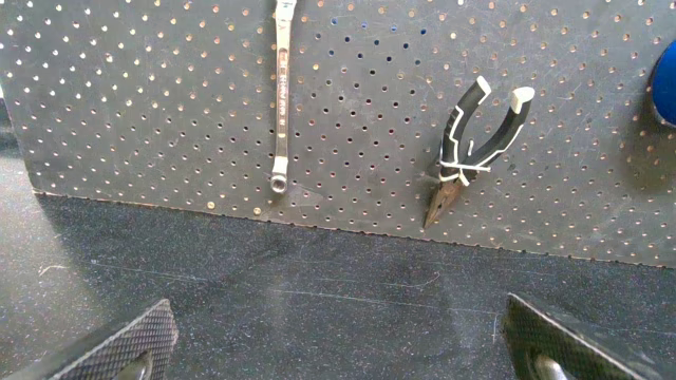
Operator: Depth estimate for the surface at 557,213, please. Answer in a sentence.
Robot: The estimated depth of the surface at 557,213 from the camera is 35.6 cm.
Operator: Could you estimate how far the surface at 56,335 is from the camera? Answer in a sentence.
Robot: Relative to the camera, the surface at 56,335 sits at a depth of 24.6 cm.
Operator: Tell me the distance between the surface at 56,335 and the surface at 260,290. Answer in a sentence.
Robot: The segment joining the surface at 56,335 and the surface at 260,290 has a length of 14.9 cm.
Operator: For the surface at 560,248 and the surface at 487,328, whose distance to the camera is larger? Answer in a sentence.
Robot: Of the pair the surface at 560,248 and the surface at 487,328, the one farther out is the surface at 560,248.
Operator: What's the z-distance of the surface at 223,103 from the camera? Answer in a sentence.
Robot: The image puts the surface at 223,103 at a depth of 33.1 cm.
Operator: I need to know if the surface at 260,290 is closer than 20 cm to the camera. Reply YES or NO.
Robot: NO.
